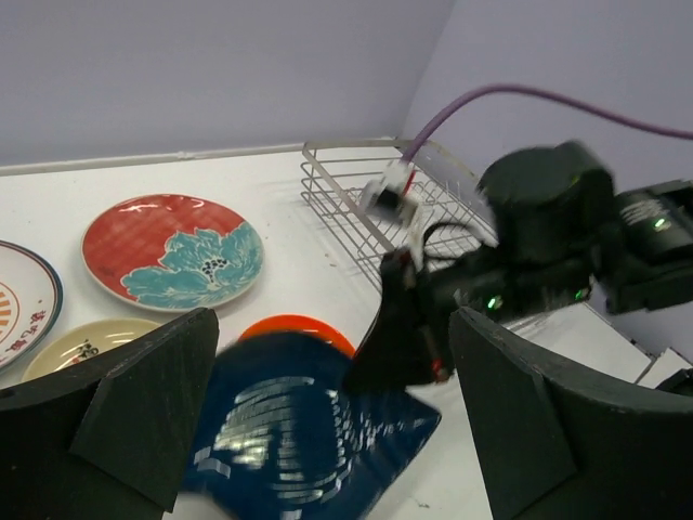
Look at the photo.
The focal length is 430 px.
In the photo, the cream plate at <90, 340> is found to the left of the gripper.
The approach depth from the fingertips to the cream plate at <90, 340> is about 5 in.
